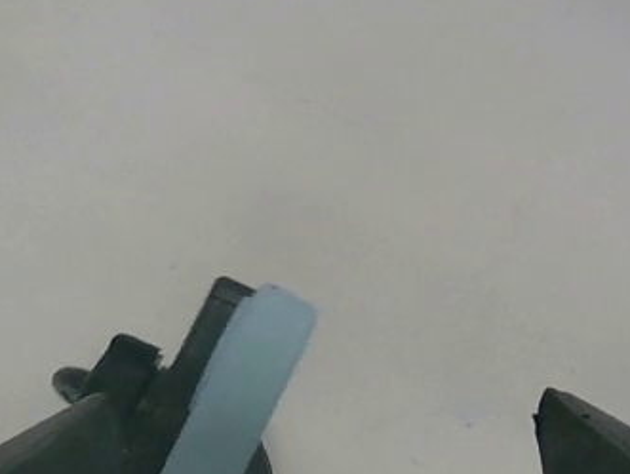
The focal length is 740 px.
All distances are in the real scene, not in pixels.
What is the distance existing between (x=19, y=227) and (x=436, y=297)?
0.785 feet

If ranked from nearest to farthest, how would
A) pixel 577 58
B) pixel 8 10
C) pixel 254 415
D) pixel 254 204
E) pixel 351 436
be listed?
pixel 254 415
pixel 351 436
pixel 254 204
pixel 8 10
pixel 577 58

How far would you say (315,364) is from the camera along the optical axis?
1.324ft

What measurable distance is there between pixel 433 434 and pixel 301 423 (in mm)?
72

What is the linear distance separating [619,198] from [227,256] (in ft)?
0.834

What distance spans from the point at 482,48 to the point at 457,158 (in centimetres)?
9.4

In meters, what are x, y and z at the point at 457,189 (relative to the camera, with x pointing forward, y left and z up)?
(0.467, -0.089, 0.029)

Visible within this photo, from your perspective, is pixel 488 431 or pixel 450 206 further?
pixel 450 206

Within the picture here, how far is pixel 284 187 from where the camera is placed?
45.3 cm

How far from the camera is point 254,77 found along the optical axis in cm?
48.8

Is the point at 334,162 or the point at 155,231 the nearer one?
the point at 155,231

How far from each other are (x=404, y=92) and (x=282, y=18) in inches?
3.77

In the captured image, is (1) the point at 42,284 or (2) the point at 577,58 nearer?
(1) the point at 42,284

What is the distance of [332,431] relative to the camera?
0.387 metres

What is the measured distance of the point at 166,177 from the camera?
0.446m

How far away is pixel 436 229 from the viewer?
0.452 meters

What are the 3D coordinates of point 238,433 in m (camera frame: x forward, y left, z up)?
(0.123, 0.013, -0.033)

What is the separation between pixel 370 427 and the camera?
390mm

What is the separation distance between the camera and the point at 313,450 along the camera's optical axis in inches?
15.02

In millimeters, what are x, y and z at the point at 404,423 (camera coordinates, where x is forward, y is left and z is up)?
(394, -49, -101)

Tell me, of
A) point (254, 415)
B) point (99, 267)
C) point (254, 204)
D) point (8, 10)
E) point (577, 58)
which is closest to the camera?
point (254, 415)

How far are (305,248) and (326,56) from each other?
142mm

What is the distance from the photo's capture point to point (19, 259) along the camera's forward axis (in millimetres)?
412
